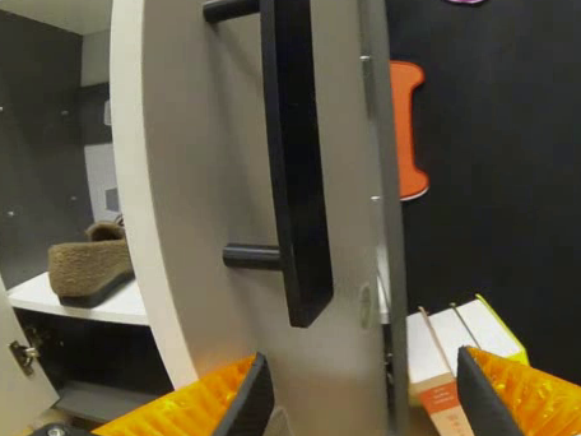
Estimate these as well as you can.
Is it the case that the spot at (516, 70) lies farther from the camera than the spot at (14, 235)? Yes
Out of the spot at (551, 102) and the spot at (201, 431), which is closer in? spot at (201, 431)
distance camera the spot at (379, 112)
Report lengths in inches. 14.0
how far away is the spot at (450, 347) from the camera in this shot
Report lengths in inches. 18.2
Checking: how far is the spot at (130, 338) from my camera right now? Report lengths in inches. 28.7
